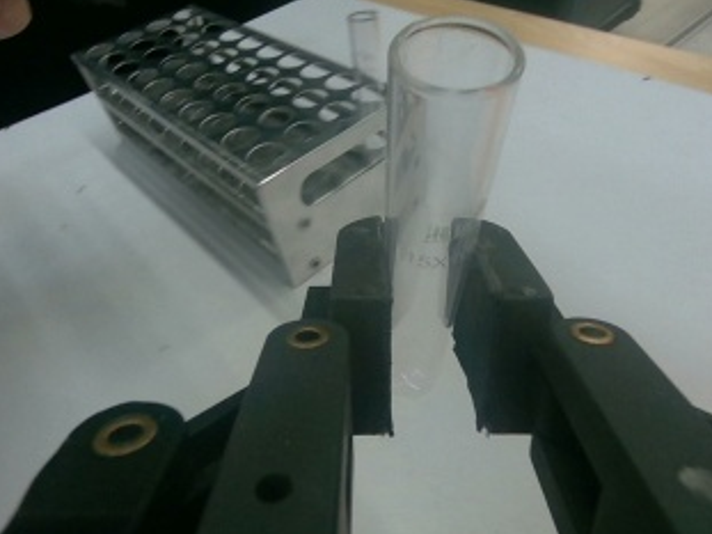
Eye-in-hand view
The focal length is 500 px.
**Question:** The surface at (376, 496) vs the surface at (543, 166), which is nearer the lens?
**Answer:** Closer: the surface at (376, 496)

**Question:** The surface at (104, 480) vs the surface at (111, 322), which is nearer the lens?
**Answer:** Closer: the surface at (104, 480)

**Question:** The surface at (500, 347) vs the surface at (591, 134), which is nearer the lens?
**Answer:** Closer: the surface at (500, 347)

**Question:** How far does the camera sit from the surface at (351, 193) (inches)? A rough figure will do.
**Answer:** 11 inches, roughly.

